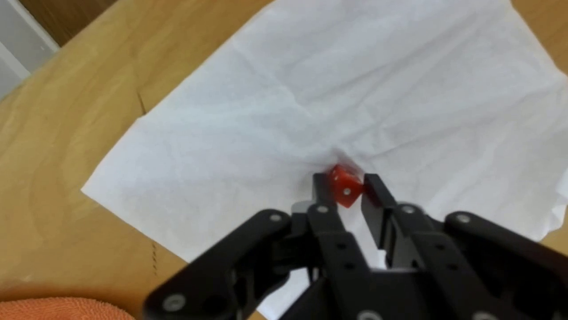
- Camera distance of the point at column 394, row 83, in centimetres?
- 16.2 centimetres
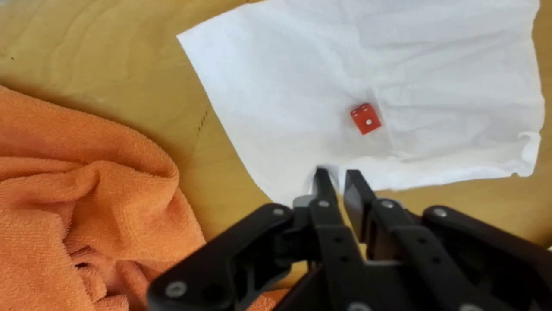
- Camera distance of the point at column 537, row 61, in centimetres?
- 21.1 centimetres
